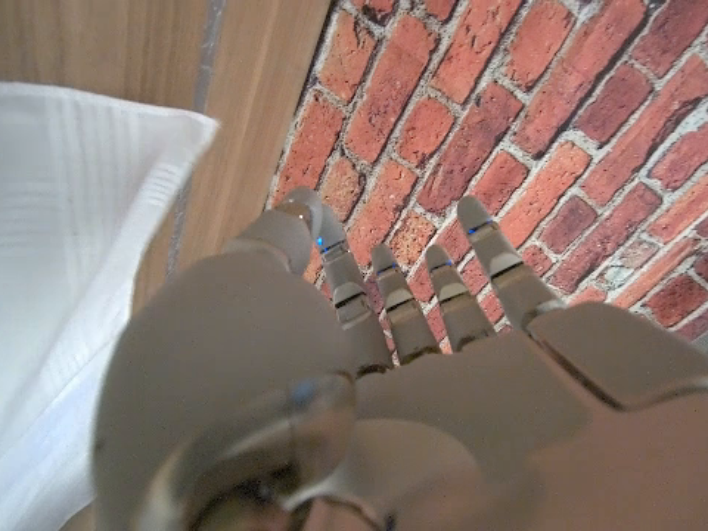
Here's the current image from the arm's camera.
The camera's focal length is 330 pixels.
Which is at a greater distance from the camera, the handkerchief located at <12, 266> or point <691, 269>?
point <691, 269>
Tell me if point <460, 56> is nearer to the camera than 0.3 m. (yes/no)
no
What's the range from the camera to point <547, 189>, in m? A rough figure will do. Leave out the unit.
0.49
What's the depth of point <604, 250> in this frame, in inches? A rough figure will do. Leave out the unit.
21
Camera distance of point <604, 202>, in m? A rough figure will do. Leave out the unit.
0.49
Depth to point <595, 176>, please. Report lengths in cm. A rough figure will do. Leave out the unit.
47
